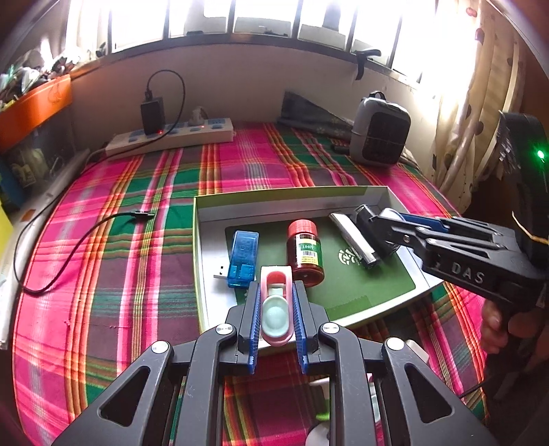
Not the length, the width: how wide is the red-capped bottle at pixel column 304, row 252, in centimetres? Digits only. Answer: 2.9
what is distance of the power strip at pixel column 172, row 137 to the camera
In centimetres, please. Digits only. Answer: 32.2
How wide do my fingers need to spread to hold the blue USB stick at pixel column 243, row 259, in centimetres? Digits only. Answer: 2.2
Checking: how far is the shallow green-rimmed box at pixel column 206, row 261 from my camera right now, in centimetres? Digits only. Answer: 18.8
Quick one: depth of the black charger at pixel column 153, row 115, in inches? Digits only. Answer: 11.7
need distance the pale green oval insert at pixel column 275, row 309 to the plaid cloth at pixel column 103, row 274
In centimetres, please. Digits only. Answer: 18.3
